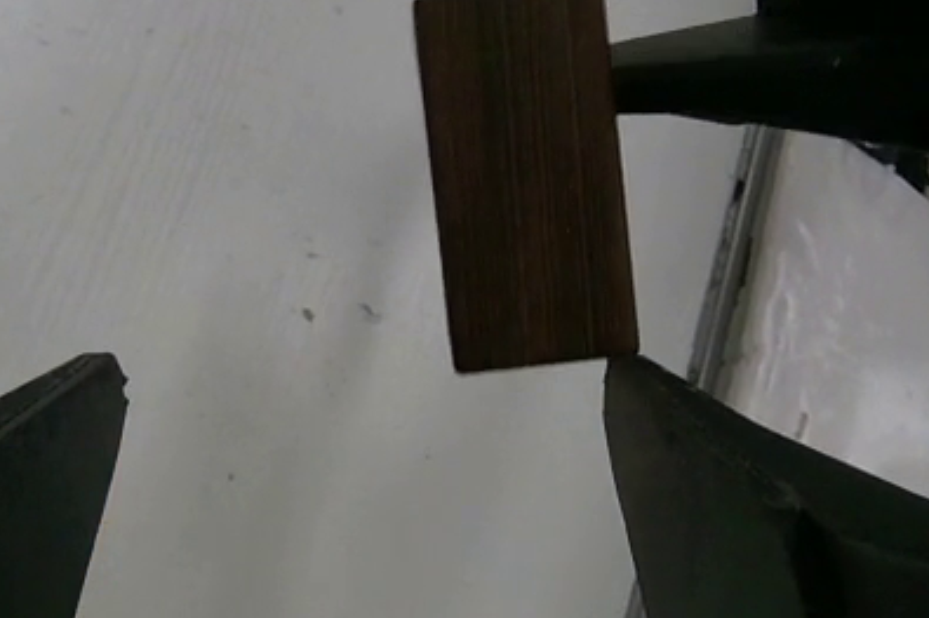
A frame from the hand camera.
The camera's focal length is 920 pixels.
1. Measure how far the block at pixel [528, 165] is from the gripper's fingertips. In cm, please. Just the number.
4.3
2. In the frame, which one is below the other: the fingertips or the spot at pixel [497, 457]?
the spot at pixel [497, 457]
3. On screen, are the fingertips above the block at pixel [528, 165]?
no
